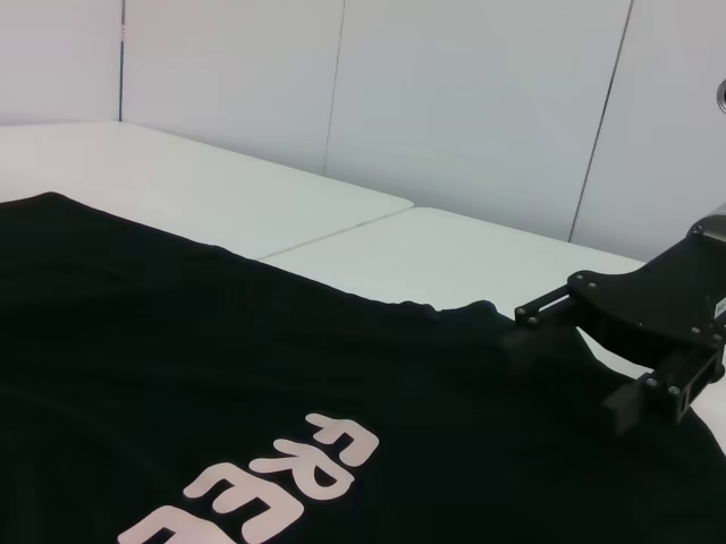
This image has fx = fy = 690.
Q1. How distant is the white panelled wall @ (454,91) from pixel (496,51)?
A1. 67 mm

Q2. Tell me the distance between pixel (438,399) and the shirt @ (170,363).
A2. 160 mm

Q3. Could you estimate how far the shirt @ (170,363) is from the camera?
A3. 410 mm

Q4. Estimate depth: pixel (438,399).
A4. 411 mm

